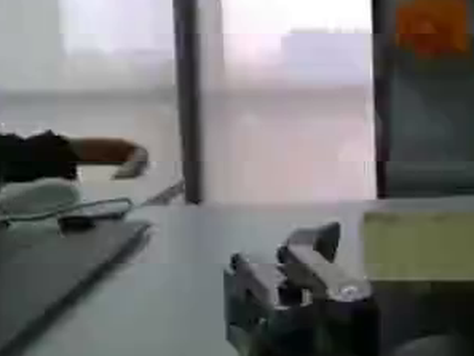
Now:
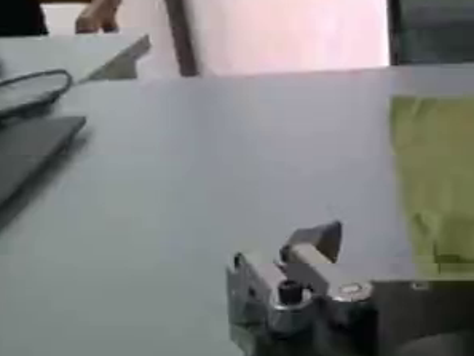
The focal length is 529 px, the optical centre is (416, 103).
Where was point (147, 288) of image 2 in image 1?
[206, 299]
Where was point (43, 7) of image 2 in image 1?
[79, 168]
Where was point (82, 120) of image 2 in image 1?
[147, 224]
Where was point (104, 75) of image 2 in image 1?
[155, 203]
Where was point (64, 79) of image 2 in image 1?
[126, 204]
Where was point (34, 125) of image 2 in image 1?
[113, 226]
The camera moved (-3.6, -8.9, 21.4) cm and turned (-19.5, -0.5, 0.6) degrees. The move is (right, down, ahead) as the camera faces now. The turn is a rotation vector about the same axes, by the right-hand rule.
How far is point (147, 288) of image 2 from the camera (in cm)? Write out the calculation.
In image 1: (206, 299)
Lens distortion: small
With the camera's turn undone = (206, 299) rotated by (19.5, 0.5, -0.6) degrees = (225, 112)
Parallax in y = 112 - 288 = -176 px
Pixels from centre = 112 - 103 = 9 px
Depth = (focal length * move down - pixels from centre * move ahead) / parallax = (529 * (-8.9) - 9 * 21.4) / (-176) = (-4708.1 - 192.6) / (-176) = -4900.7 / (-176) = 27.8 cm
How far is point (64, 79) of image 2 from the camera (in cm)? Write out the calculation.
In image 1: (126, 204)
Lens distortion: small
With the camera's turn undone = (126, 204) rotated by (19.5, 0.5, -0.6) degrees = (134, 25)
Parallax in x = 134 - 64 = 70 px
Pixels from centre = 134 - 416 = -282 px
Depth = (focal length * move right - pixels from centre * move ahead) / parallax = (529 * (-3.6) - (-282) * 21.4) / 70 = (-1904.4 - (-6034.8)) / 70 = 4130.4 / 70 = 59.0 cm
